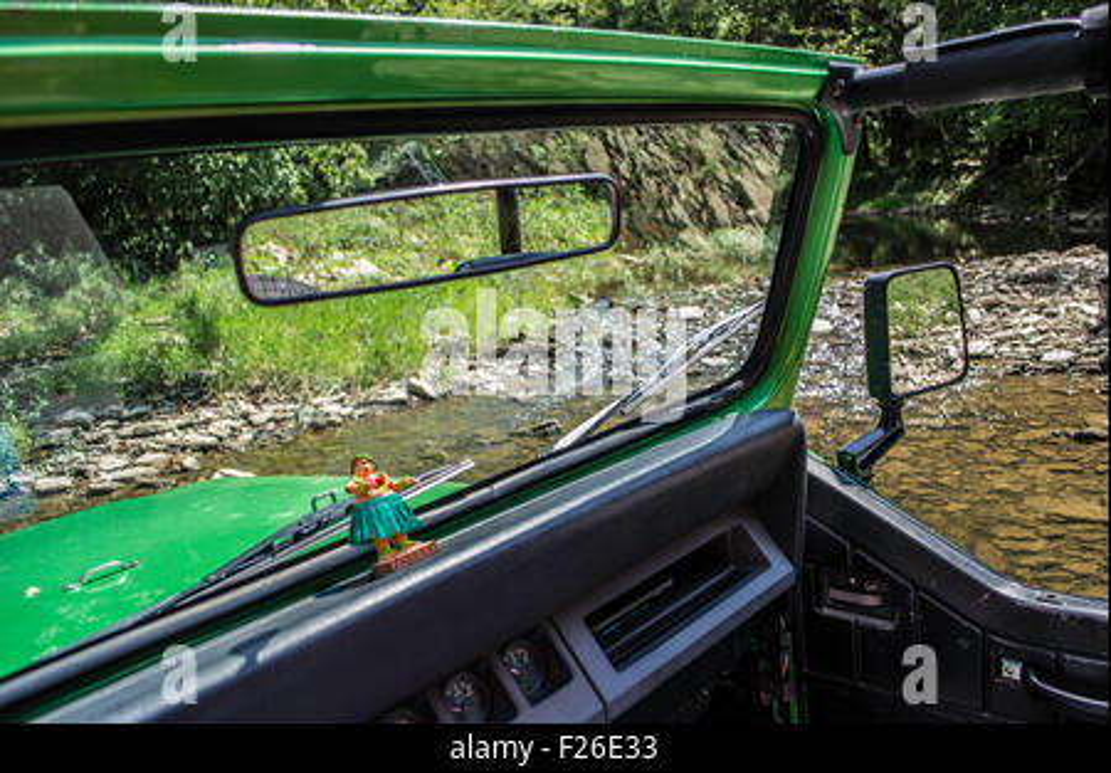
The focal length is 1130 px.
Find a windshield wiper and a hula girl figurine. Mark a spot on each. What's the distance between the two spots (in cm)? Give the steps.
Windshield wiper: at (267, 554), depth ~ 81.0 cm
Hula girl figurine: at (383, 517), depth ~ 80.8 cm
Gap across the image ~ 8.8 cm
Depth gap = 81.0 - 80.8 = 0.2 cm
Total distance = sqrt(gap across the image**2 + depth gap**2) = sqrt(8.8**2 + 0.2**2) = 8.8 cm
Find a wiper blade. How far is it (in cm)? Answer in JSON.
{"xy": [662, 374], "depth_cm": 108.9}
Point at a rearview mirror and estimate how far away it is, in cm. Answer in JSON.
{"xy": [423, 235], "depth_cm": 82.4}
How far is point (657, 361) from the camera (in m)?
1.09
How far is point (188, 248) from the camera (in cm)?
75.7
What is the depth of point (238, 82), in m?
0.67
